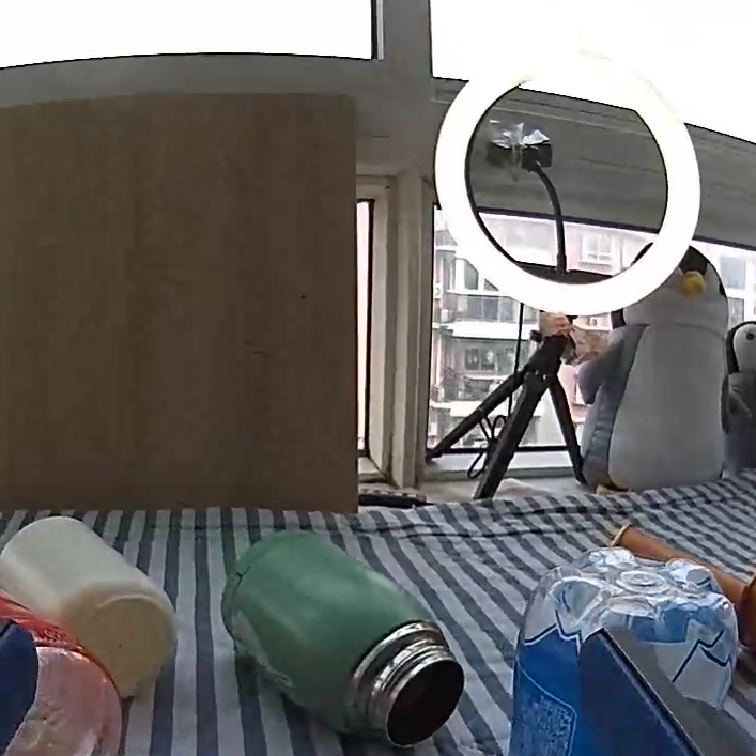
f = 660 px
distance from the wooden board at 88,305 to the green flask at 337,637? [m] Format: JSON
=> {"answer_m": 0.419}
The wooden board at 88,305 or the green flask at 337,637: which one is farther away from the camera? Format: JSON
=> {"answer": "wooden board"}
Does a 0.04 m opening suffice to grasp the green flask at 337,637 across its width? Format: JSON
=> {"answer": false}
